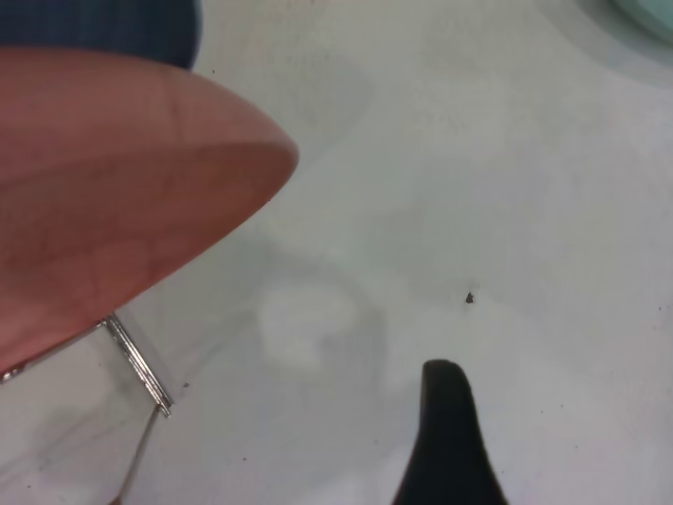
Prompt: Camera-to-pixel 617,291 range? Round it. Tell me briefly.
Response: Roughly 32 centimetres from the viewpoint.

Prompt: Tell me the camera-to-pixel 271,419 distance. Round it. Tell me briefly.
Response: Somewhere near 26 centimetres.

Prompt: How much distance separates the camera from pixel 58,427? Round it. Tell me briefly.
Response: Somewhere near 24 centimetres.

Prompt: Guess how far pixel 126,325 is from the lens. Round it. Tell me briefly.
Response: Around 25 centimetres.

